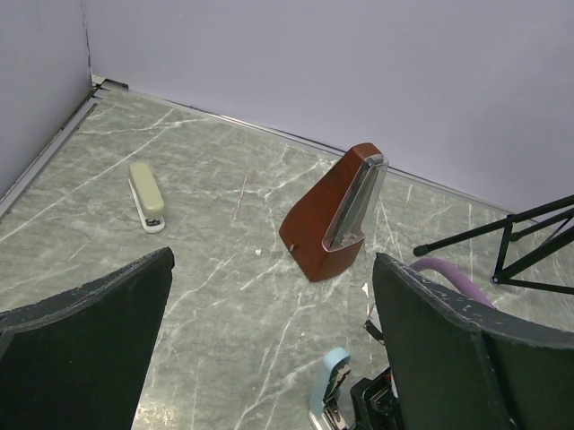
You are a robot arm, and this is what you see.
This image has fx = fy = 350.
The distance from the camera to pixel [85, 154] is 53.6 cm.
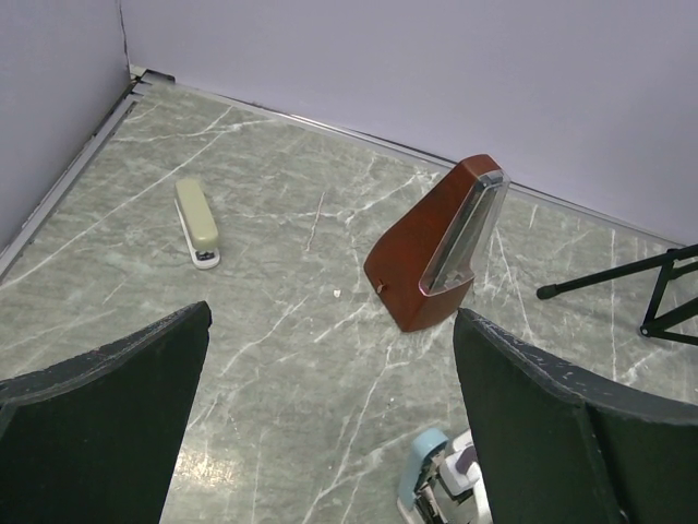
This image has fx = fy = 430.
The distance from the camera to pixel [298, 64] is 61.3 cm.
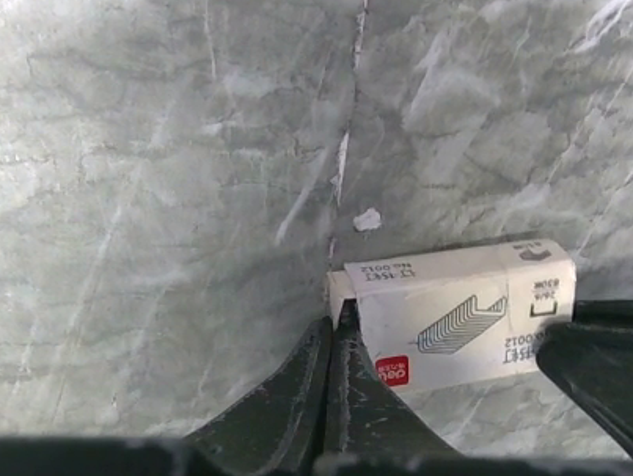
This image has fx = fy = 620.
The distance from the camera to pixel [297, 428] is 8.3 cm.
